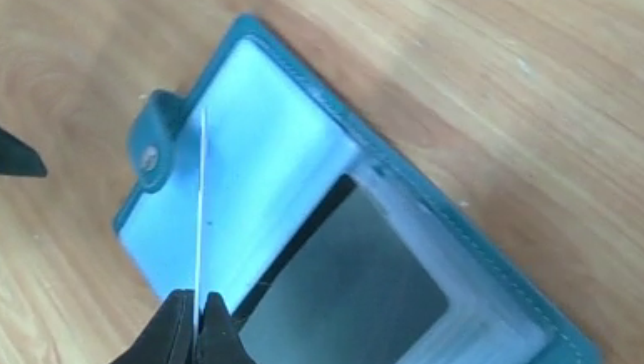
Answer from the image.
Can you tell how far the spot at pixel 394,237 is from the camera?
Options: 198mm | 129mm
198mm
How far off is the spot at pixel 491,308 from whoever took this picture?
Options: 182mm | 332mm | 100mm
182mm
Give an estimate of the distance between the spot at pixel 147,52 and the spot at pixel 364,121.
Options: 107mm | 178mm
107mm
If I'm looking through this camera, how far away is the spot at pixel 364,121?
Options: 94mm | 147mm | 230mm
230mm
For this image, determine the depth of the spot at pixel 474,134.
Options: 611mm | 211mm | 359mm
211mm
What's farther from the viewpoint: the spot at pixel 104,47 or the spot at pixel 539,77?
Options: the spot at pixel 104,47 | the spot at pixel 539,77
the spot at pixel 104,47
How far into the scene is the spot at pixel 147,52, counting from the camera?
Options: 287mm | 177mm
287mm
